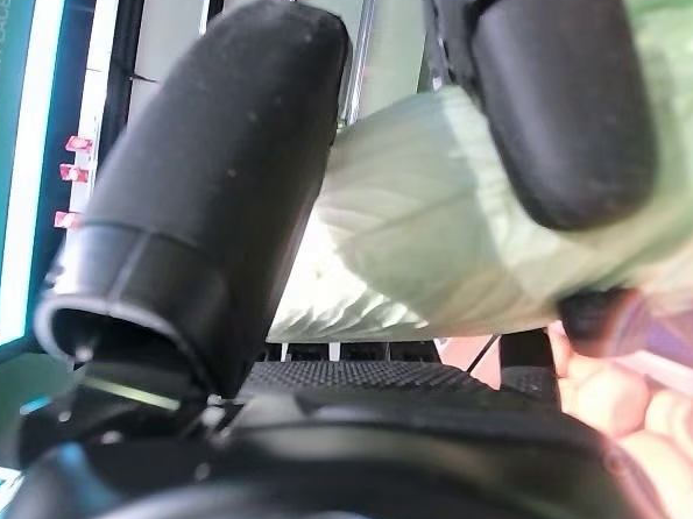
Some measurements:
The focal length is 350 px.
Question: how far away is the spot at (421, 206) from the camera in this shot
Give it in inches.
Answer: 3.4 inches

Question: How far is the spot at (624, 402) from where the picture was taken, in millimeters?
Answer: 388 millimeters

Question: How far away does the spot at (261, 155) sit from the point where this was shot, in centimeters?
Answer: 6.1 centimeters

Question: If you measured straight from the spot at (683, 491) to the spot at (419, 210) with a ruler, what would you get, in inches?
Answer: 15.2 inches

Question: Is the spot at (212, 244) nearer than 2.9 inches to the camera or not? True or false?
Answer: true

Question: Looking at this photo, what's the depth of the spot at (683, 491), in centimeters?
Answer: 29.3 centimeters

